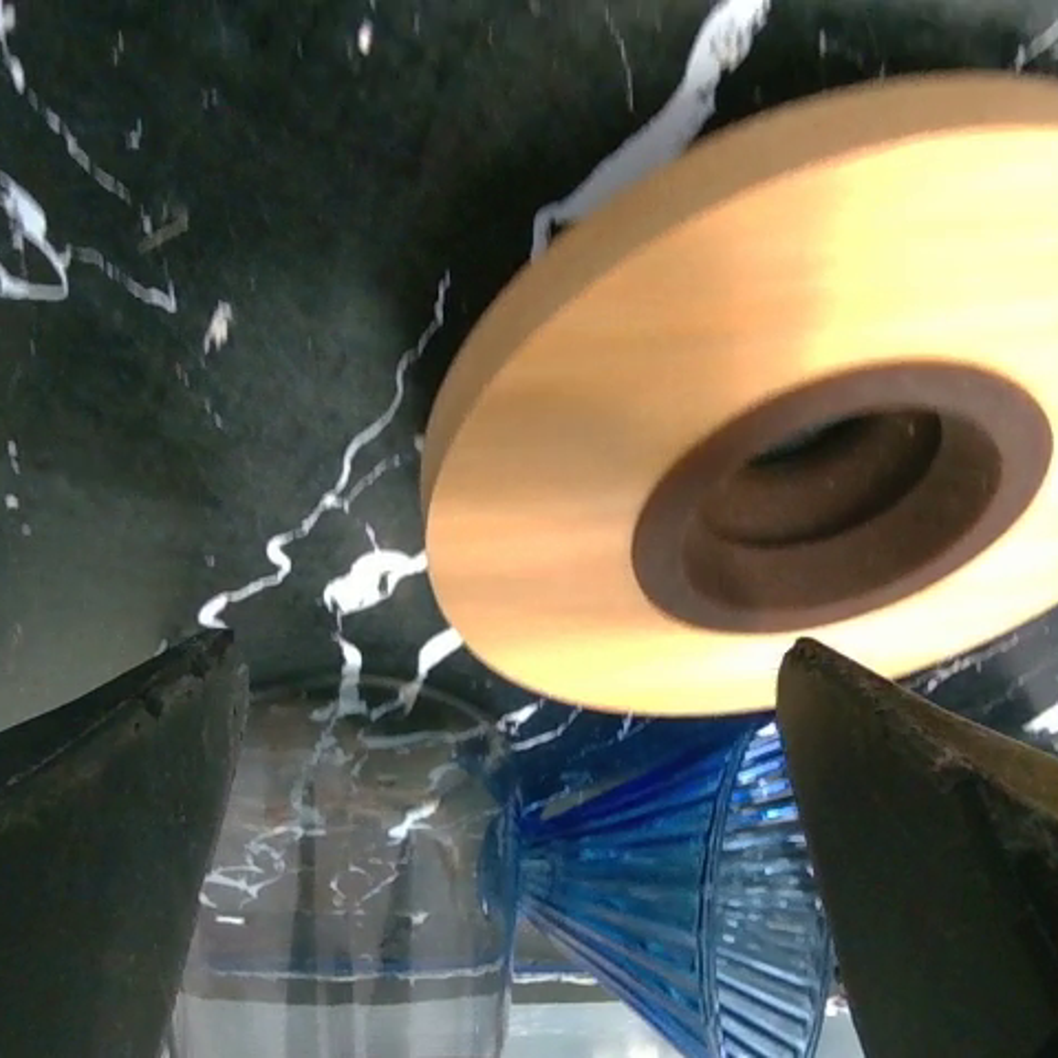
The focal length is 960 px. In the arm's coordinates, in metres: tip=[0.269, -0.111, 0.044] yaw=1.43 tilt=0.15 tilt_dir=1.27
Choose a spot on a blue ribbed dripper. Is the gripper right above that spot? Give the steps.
Blue ribbed dripper: pixel (666, 871)
Spot straight below the gripper: (505, 635)
Error right in the picture ≈ 0.036 m
Error up in the picture ≈ -0.099 m
Picture right, in the arm's axes = (cos(yaw), sin(yaw)) = (cos(1.43), sin(1.43)) = (0.140, 0.990)
Picture up, in the arm's axes = (-sin(yaw), cos(yaw)) = (-0.990, 0.140)
Move = error right × picture right + error up × picture up = 0.036 × (0.140, 0.990) + (-0.099) × (-0.990, 0.140) = (0.103, 0.022) m
Goal = tip + move = (0.269, -0.111) + (0.103, 0.022) = (0.372, -0.089) m
Length of the move = √(0.103² + 0.022²) = 0.105 m
Lined up (within 0.02 m)? 0.105 ≥ 0.02, so no
